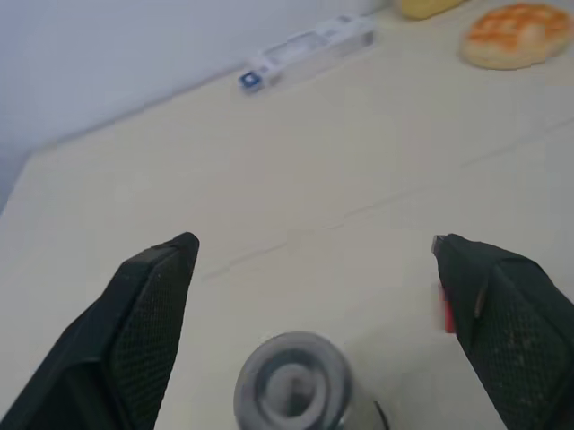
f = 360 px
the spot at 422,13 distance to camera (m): 0.49
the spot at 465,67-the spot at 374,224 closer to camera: spot at 374,224
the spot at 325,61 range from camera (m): 0.49
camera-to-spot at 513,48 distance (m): 0.34
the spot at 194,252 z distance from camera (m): 0.10
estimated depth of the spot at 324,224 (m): 0.29
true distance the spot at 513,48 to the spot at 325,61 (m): 0.23
